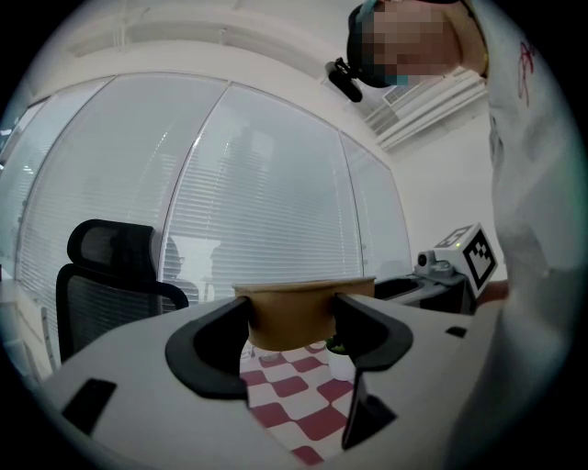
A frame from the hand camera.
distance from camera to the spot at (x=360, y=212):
951 mm
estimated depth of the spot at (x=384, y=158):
1521 mm
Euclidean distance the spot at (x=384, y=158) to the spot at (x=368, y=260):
1535 mm
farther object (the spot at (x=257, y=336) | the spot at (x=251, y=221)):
the spot at (x=251, y=221)
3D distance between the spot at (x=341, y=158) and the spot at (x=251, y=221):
896 mm
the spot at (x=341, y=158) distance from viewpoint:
991 mm
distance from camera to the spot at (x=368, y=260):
887 mm
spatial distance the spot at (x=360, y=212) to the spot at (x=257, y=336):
1045 mm
